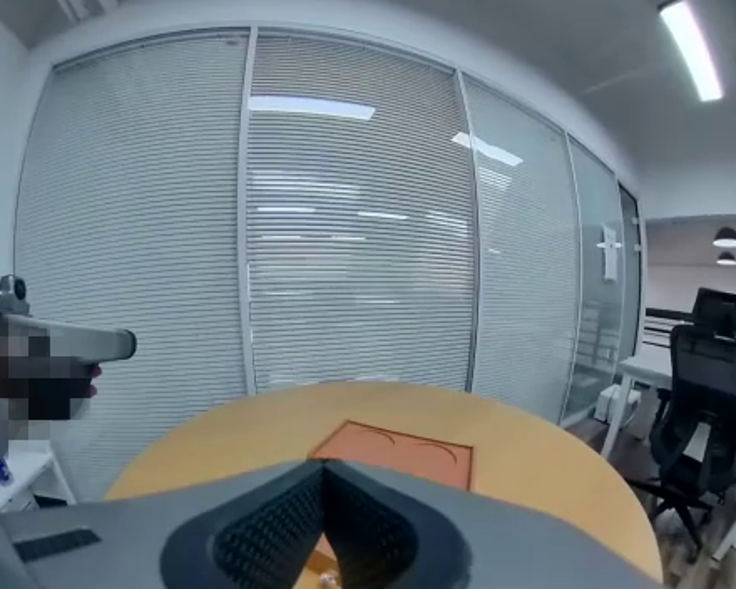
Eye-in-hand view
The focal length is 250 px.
- What's the range from the camera to the spot at pixel column 383, row 293? Tell me briefly.
- The camera is 109.6 centimetres from the spot at pixel column 383, row 293.
- Report the depth value at the spot at pixel column 266, row 263. Tell me briefly.
- Estimated at 92.1 centimetres.
- Tell me how far into the scene the spot at pixel column 447, row 355 sits, measured from the camera. Tell me briefly.
- Depth: 122.7 centimetres.
- The spot at pixel column 174, row 395 and the spot at pixel column 506, row 297: which one is nearer to the camera? Tell me briefly.
- The spot at pixel column 174, row 395 is nearer the lens.
- What distance separates the spot at pixel column 156, row 251 from the camera? Tell me briefly.
- I'd say 77.0 centimetres.
